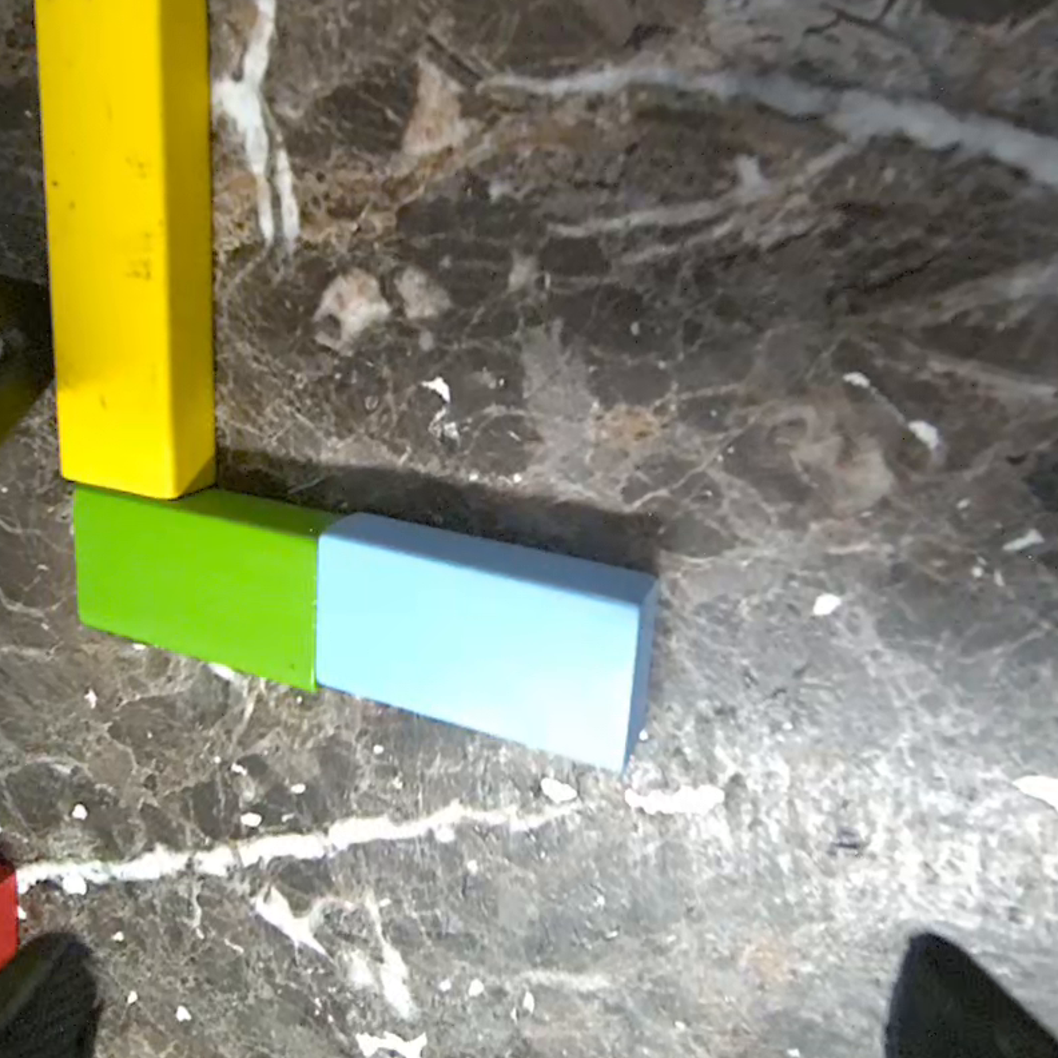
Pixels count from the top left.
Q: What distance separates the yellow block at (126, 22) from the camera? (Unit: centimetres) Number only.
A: 16.1
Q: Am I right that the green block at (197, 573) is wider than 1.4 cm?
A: Yes.
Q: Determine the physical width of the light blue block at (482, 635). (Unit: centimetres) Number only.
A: 3.1
